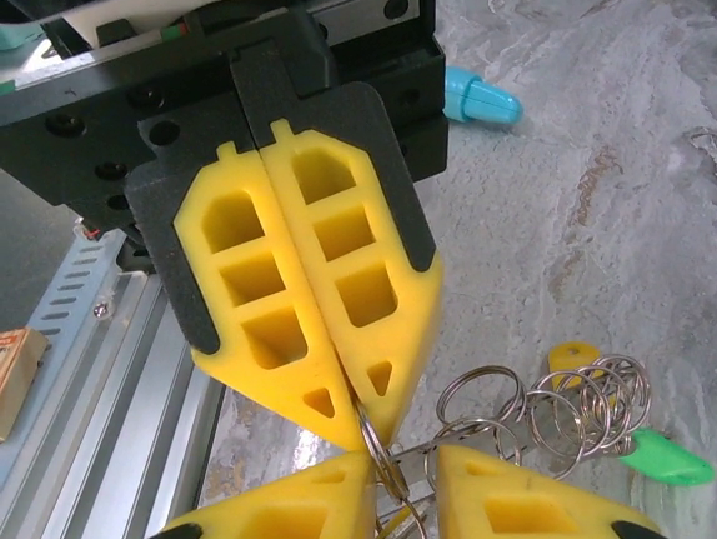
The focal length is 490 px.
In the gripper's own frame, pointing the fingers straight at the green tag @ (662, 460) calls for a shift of 0.092m right and 0.057m down.
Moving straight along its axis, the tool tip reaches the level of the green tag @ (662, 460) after 0.059m.
